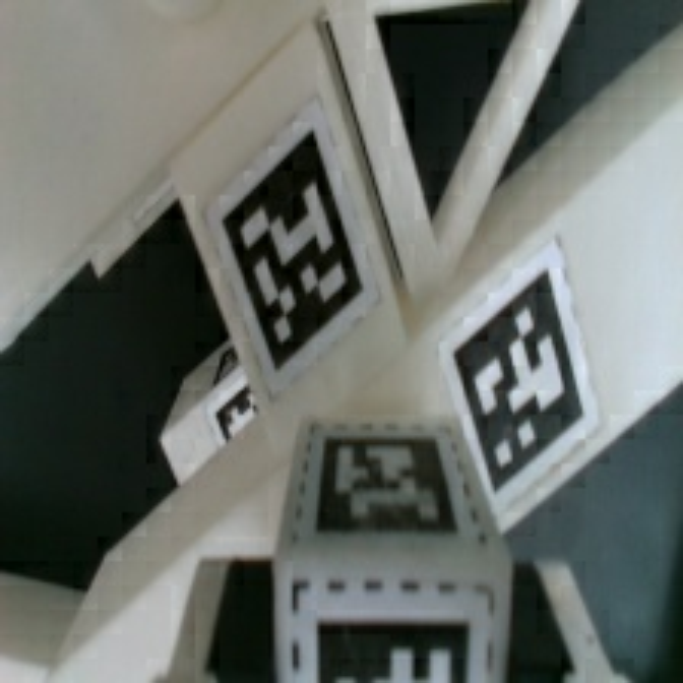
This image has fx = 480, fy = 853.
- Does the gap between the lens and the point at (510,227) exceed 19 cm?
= No
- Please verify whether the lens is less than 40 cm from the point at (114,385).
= Yes
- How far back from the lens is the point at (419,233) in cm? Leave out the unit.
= 10.1
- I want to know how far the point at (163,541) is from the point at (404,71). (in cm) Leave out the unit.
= 12.6
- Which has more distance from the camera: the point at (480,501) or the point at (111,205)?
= point at (111,205)
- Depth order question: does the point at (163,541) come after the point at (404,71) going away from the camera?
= No
